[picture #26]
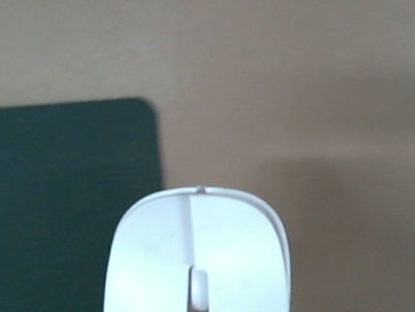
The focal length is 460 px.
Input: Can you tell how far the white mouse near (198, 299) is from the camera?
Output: 0.132 m
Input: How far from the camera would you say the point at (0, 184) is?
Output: 0.260 m
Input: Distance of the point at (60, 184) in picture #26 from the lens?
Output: 0.255 m
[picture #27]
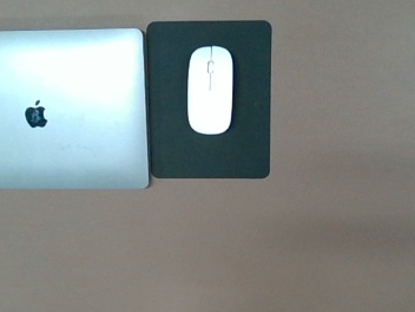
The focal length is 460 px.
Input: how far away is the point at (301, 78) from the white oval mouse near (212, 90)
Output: 0.119 m
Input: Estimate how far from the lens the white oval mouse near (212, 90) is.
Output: 0.612 m
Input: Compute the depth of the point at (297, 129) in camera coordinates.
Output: 0.619 m
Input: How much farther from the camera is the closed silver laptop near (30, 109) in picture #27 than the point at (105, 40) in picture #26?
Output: 0.393 m
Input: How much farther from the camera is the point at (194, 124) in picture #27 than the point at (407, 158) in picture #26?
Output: 0.394 m
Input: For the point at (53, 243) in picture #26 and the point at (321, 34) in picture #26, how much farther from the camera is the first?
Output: 0.036 m
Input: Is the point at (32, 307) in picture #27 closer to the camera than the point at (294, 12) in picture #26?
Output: no
